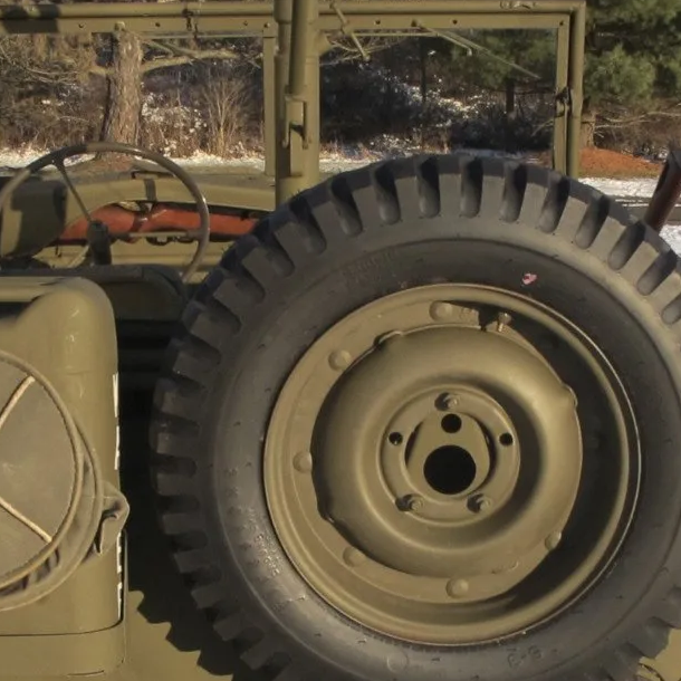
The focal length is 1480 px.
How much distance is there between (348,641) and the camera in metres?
2.20

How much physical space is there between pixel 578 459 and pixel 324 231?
54cm

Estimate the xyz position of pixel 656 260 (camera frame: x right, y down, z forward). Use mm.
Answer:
(448, -112, 2139)

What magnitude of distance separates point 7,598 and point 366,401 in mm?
604

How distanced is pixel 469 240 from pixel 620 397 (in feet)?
1.09

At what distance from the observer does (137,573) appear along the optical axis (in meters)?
2.41

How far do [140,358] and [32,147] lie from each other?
53.8ft

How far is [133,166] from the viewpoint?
3825mm

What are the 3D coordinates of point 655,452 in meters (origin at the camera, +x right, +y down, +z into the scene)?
(0.46, 0.16, 2.19)

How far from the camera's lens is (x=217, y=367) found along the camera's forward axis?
2150 mm

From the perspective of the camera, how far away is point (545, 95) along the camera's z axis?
14.3 ft

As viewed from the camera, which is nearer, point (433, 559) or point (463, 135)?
point (433, 559)

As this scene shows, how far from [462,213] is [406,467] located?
398 mm

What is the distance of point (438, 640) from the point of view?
224cm

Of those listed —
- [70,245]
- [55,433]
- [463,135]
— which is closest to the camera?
[55,433]

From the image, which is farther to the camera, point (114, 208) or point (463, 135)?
point (463, 135)

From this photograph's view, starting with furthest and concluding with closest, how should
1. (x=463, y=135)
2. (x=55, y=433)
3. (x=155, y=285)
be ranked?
(x=463, y=135) > (x=155, y=285) > (x=55, y=433)

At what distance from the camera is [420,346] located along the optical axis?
2.23m

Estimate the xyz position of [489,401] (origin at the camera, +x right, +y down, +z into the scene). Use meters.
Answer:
(0.22, 0.09, 2.25)

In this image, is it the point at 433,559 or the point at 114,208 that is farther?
the point at 114,208

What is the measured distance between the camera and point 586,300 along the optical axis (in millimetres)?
2151

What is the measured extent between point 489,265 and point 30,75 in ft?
43.0

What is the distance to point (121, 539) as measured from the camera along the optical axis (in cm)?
230
